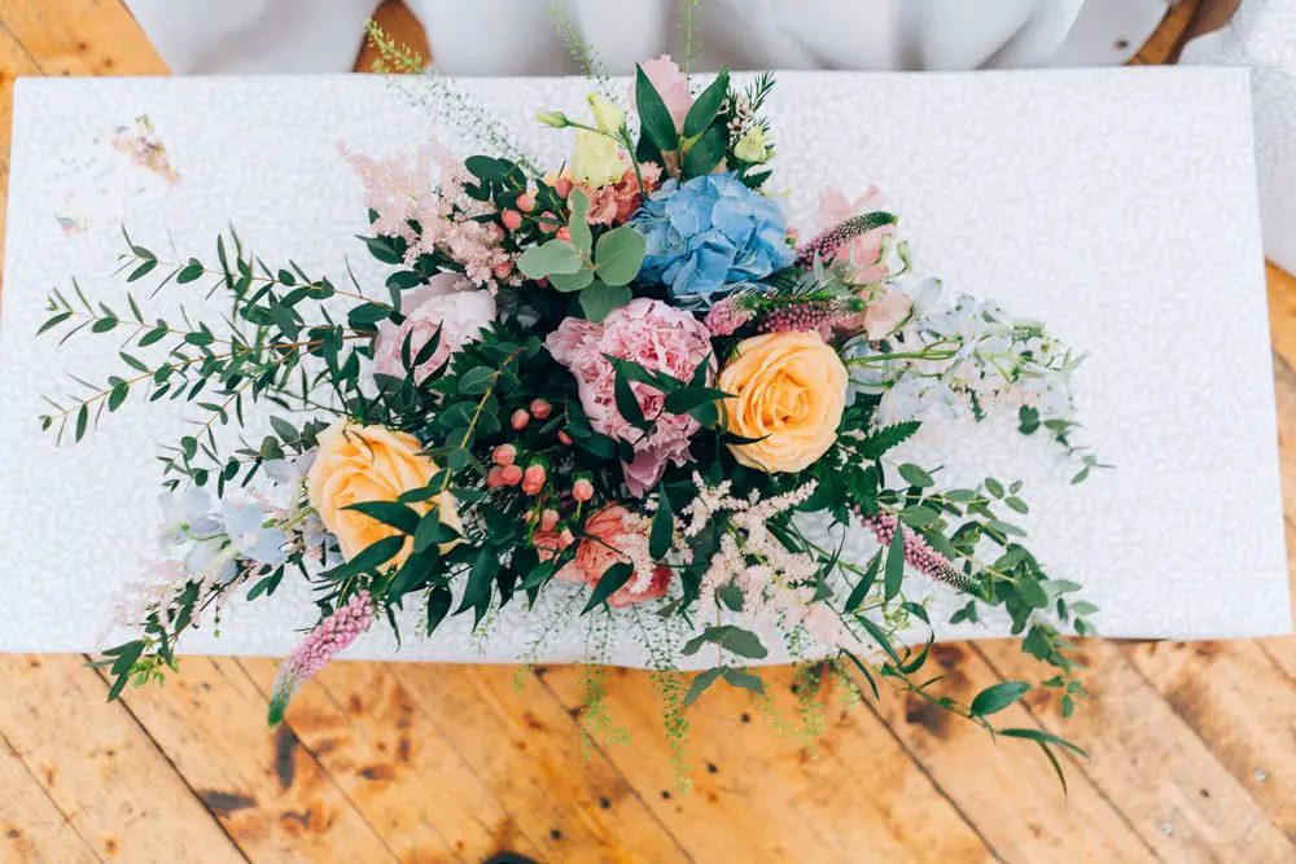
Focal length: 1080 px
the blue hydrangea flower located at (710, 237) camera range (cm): 64.7
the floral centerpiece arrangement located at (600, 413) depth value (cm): 65.6
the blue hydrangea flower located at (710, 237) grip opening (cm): 9.0
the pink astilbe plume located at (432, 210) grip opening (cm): 6.7
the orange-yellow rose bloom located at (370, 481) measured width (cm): 9.3
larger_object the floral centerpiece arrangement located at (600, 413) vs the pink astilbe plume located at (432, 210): floral centerpiece arrangement
